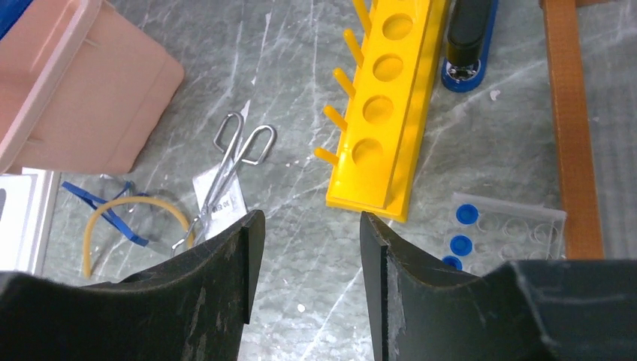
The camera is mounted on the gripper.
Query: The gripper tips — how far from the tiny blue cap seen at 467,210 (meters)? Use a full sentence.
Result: The gap from the gripper tips to the tiny blue cap seen at 467,210 is around 0.110 metres.
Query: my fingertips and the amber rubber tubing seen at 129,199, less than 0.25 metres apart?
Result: No
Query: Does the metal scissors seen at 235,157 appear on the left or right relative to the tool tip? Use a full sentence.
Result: To line up with the metal scissors seen at 235,157, the gripper must shift left.
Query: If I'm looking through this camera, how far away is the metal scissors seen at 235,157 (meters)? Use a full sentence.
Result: The metal scissors seen at 235,157 lies at roughly 0.378 metres from the camera.
